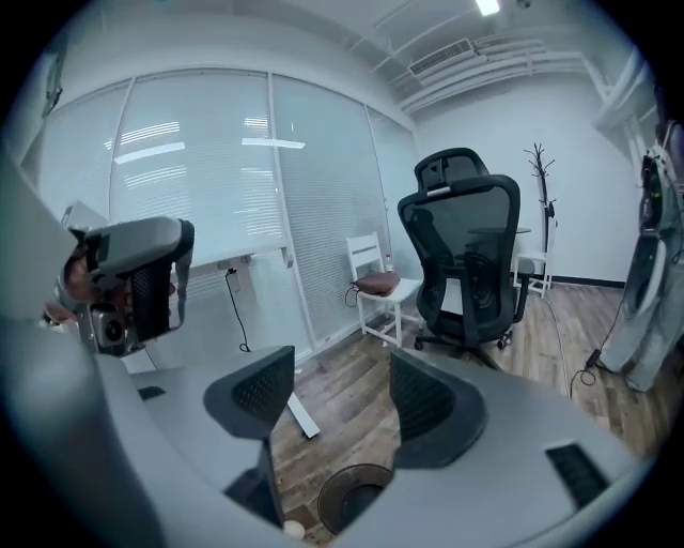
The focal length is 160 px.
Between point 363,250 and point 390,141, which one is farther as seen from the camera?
point 390,141

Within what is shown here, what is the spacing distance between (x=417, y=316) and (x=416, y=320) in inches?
8.94

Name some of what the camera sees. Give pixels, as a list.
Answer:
- bin (346,496)

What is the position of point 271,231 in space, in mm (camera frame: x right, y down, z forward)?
(-454, -226, 990)

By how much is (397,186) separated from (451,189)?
1521mm

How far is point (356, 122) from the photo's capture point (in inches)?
53.78

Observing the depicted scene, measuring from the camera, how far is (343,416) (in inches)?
25.89

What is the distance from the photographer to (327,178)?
1204 mm

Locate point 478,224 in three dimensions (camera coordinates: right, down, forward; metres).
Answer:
(0.505, -0.157, 0.486)

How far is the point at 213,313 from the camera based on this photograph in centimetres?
79.5

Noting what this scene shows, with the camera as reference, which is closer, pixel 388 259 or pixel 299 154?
pixel 299 154

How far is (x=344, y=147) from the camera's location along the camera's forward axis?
4.232 ft

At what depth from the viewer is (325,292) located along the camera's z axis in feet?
4.125

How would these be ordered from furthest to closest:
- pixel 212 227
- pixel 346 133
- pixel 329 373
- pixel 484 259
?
pixel 346 133
pixel 329 373
pixel 212 227
pixel 484 259

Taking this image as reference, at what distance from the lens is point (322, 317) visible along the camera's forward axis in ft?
4.114

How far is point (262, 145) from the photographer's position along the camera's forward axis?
884 mm

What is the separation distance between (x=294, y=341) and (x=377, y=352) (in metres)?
0.632

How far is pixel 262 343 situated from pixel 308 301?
0.437 metres
